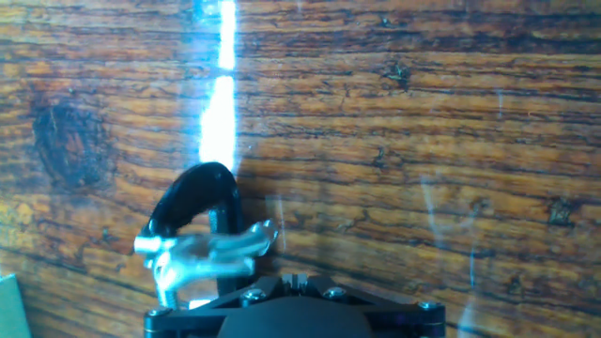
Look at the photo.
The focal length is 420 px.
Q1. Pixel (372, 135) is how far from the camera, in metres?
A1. Roughly 0.390 m.

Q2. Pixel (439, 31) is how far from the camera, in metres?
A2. Roughly 0.354 m.

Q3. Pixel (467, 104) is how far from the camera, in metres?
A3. Roughly 0.358 m.

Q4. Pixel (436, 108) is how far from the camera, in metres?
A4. Roughly 0.367 m.

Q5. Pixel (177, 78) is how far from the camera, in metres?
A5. Roughly 0.445 m.

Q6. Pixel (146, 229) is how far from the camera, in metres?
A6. Roughly 0.329 m.

